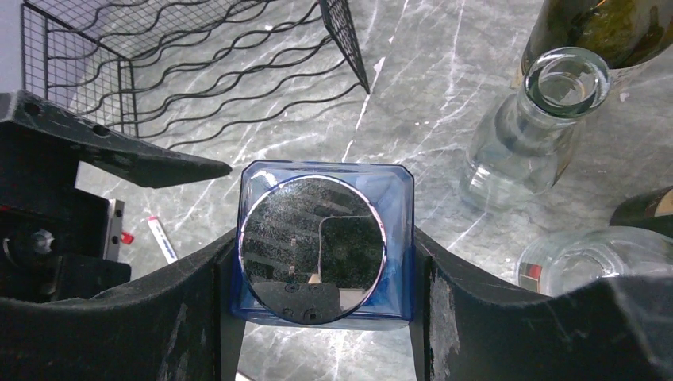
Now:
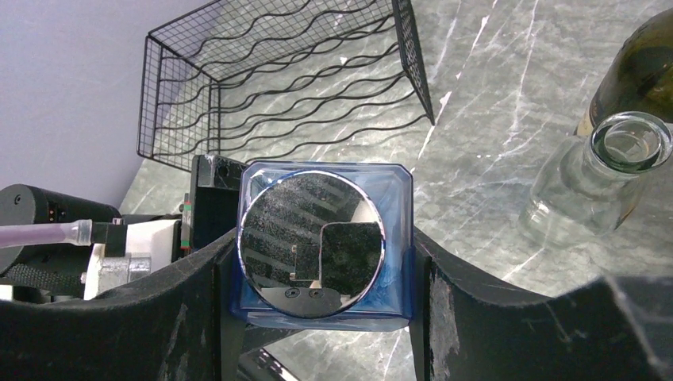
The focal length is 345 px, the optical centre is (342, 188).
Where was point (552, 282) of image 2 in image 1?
[496, 246]
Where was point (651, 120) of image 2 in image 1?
[586, 55]
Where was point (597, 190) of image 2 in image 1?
[534, 143]
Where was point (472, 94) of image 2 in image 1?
[406, 59]
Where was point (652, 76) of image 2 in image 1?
[581, 17]
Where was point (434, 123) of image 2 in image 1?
[369, 92]
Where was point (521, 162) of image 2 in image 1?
[459, 127]
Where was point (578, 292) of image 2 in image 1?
on the gripper
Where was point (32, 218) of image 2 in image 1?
out of view
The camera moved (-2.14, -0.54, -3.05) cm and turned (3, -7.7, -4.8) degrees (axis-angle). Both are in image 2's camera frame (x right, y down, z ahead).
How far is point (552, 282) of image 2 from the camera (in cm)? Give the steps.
In image 1: (496, 246)
Lens distortion: small
Without the rotation = (496, 246) rotated by (-3, 7.7, 4.8) degrees = (551, 286)
Disparity in y = 286 - 282 = 4 px, too small to triangulate
Depth by eye ≈ 36.5 cm
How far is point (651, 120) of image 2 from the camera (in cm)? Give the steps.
In image 1: (586, 55)
Lens distortion: small
Without the rotation = (586, 55) rotated by (-3, 7.7, 4.8) degrees = (669, 86)
Disparity in y = 86 - 120 = -34 px
Pixels from centre = 86 - 188 = -102 px
Depth = (focal length * move down - pixels from centre * move ahead) / disparity = (345 * (-0.54) - (-102) * (-3.05)) / (-34) = (-186.3 - 311.1) / (-34) = -497.4 / (-34) = 14.6 cm
